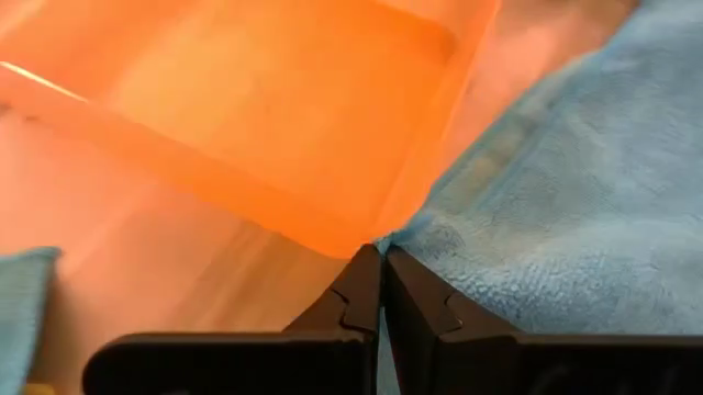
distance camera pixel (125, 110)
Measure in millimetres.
189 mm
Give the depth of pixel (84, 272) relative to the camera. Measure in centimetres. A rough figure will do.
15 cm
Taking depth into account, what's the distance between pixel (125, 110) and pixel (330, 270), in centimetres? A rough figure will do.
14 cm
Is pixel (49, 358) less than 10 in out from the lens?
yep
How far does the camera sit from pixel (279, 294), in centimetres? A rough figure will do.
16 cm
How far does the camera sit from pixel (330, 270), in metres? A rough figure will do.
0.16 m
